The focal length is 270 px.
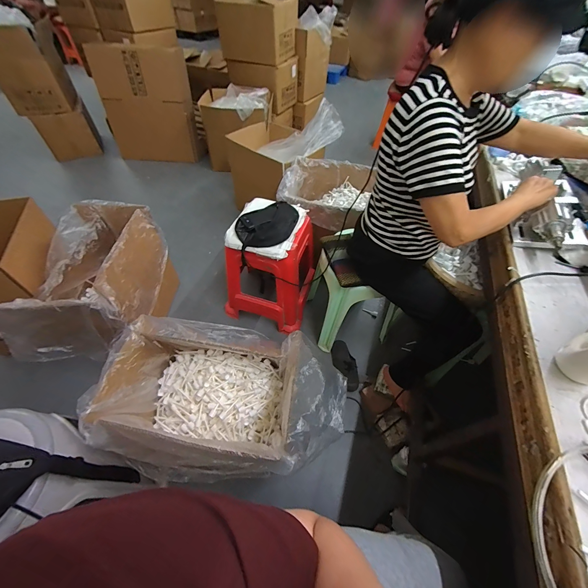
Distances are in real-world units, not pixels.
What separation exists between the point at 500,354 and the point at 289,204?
88.5 centimetres

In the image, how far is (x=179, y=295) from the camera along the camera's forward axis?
4.741ft

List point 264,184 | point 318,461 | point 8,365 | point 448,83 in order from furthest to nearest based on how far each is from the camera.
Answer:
point 264,184 → point 8,365 → point 318,461 → point 448,83

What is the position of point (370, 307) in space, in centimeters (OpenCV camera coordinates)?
(40.2, 7.1, 141.5)

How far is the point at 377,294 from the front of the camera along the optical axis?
3.090ft

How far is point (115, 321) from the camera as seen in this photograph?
87.8 centimetres

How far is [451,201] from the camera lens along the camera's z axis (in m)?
0.547

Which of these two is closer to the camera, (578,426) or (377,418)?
(578,426)

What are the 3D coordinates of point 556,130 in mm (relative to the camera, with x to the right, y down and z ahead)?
(643, -400, 662)

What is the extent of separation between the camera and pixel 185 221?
5.967 feet

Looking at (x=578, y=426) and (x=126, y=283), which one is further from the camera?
(x=126, y=283)

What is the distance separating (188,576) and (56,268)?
115.5cm

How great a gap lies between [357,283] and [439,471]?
59.4 centimetres

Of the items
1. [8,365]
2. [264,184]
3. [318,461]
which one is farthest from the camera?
[264,184]

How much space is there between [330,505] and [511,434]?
700 millimetres

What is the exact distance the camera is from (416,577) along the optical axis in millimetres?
428

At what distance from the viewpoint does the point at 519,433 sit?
0.434 meters

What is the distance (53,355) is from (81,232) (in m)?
0.469

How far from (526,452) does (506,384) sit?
0.397 ft

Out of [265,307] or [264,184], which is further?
[264,184]

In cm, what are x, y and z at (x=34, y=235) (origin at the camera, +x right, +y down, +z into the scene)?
(-98.6, -22.4, 102.9)

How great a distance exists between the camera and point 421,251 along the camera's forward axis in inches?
31.05

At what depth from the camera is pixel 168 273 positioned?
1266 mm
